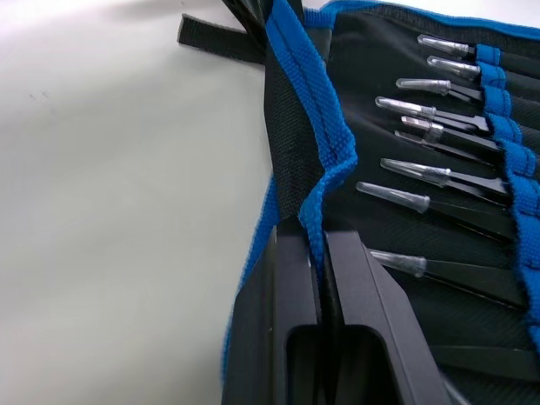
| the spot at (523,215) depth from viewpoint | 118 millimetres |
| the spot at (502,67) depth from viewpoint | 174 millimetres |
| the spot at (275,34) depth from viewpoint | 134 millimetres |
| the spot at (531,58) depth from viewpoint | 180 millimetres |
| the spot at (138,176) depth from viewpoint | 117 millimetres |
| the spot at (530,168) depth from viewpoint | 128 millimetres |
